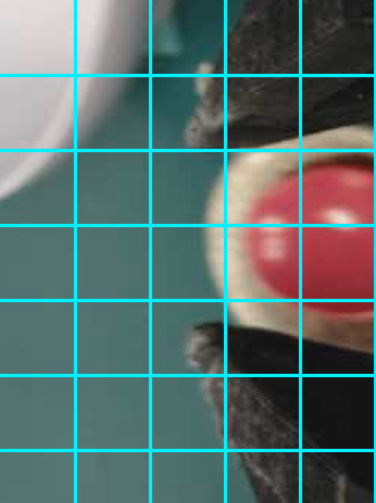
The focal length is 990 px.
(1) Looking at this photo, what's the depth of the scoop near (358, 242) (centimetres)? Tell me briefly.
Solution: 24.8 centimetres from the camera.
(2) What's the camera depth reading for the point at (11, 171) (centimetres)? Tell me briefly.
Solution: Roughly 28.9 centimetres.
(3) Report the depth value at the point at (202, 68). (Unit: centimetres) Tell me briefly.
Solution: Maybe 30.4 centimetres.
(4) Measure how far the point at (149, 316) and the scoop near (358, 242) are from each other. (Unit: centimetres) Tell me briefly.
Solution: Somewhere around 10.8 centimetres.
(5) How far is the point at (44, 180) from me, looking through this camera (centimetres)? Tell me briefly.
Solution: Approximately 36.7 centimetres.
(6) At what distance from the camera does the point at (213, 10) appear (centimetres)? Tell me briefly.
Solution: Around 30.0 centimetres.
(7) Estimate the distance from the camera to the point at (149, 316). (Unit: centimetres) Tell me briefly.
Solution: Looks like 33.7 centimetres.
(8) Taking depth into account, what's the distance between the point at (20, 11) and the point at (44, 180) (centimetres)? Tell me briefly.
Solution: I get 6.4 centimetres.
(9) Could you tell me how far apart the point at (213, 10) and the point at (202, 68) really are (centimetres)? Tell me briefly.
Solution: roughly 1.8 centimetres
